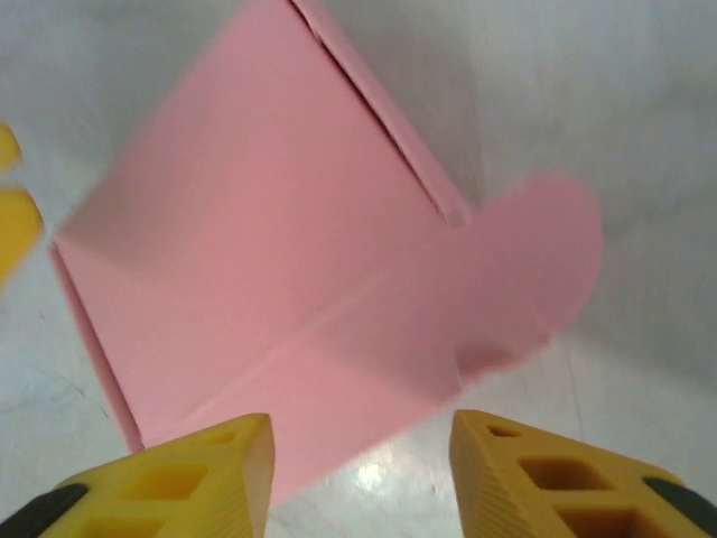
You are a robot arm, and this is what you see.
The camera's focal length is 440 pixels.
1. You're trying to reach the pale pink die-cut card box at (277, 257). Move left or right?
Left.
2. Forward gap along the gripper's pointing direction between gripper tips and the pale pink die-cut card box (inches)?
Around 2.3 inches.
